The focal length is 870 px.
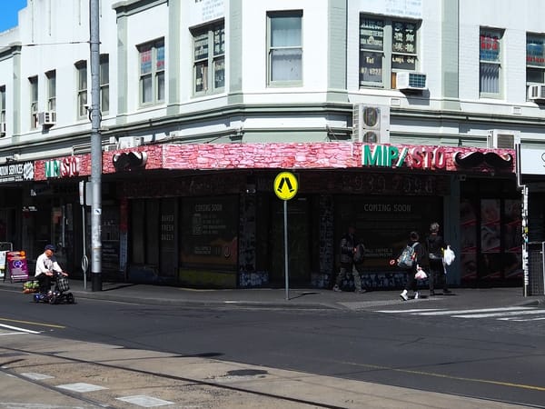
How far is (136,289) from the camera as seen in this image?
2588 cm

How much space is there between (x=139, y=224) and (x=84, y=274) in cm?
382

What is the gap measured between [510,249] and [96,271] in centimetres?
1243

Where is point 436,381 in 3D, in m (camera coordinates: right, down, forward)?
(1.92, 2.07, 10.23)

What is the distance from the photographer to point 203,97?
25.3 metres

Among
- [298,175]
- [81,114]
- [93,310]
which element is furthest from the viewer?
[81,114]

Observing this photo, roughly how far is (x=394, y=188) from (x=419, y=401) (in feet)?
52.5

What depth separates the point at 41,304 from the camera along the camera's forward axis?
21.8 m

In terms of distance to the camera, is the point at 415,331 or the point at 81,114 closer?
the point at 415,331

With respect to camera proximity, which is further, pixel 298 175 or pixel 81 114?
pixel 81 114

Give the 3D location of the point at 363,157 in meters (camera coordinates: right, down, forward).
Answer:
(2.22, -1.14, 21.20)

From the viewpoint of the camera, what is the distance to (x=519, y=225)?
88.7 ft

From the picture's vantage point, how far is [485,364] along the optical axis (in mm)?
11492

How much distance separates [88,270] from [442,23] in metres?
15.1

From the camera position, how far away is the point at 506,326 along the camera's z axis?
16.0 meters

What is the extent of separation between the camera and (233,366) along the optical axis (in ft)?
37.4

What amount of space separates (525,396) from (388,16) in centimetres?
1684

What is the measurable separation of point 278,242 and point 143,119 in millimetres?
6470

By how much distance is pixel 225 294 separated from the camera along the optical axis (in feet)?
74.5

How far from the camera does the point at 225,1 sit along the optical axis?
24.4 metres

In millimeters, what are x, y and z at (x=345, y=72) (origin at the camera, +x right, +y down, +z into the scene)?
(1985, -3587, 23719)

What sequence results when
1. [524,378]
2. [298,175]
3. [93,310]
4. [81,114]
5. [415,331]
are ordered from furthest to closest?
[81,114] > [298,175] > [93,310] > [415,331] > [524,378]

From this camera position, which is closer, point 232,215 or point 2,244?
point 232,215
